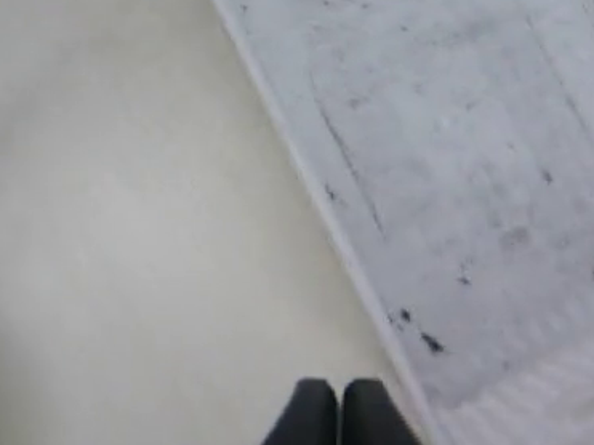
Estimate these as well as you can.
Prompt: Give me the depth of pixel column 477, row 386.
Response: It's roughly 0.30 m from the lens.

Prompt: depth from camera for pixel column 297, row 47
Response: Roughly 0.31 m from the viewpoint.

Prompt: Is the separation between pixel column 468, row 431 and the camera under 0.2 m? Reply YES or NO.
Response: NO

